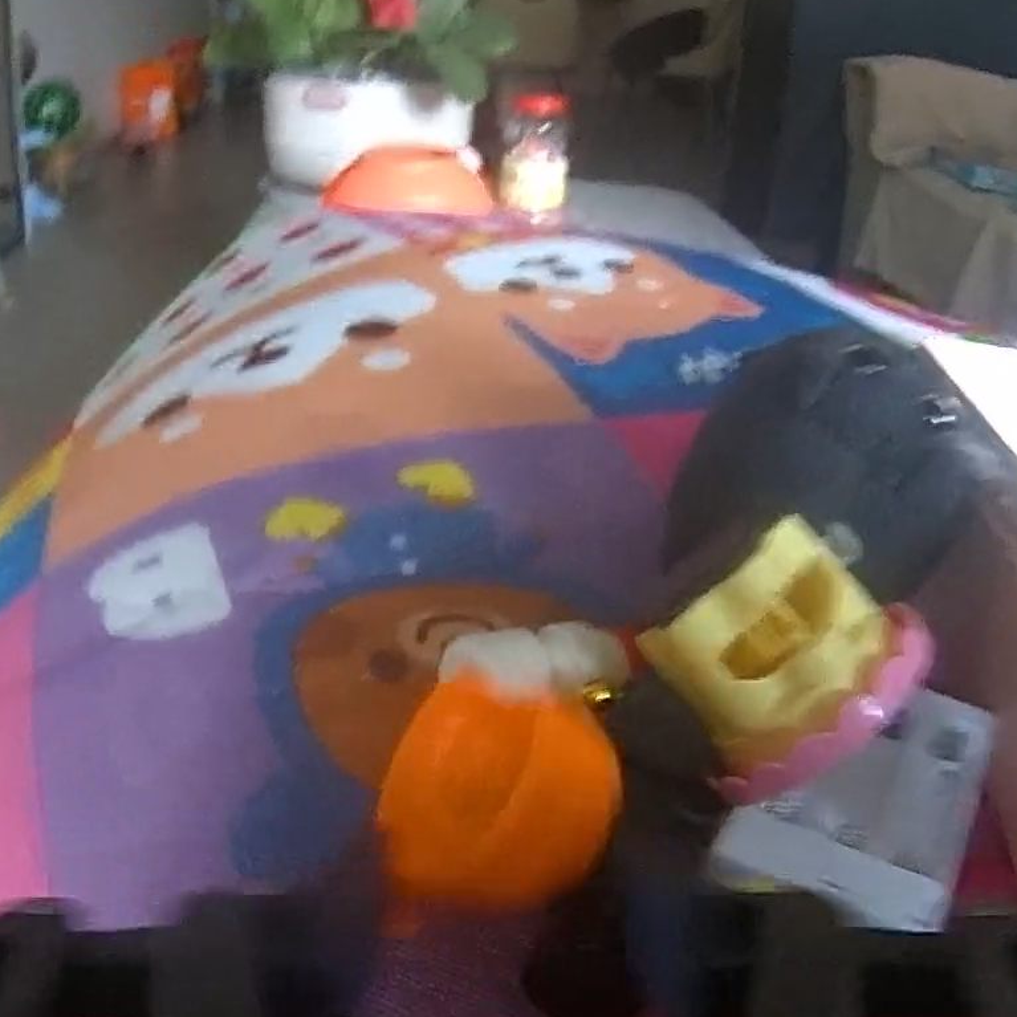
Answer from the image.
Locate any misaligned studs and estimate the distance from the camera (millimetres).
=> I'd need a view that shows the misaligned studs, and this one doesn't.
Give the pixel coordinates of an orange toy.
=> column 499, row 789
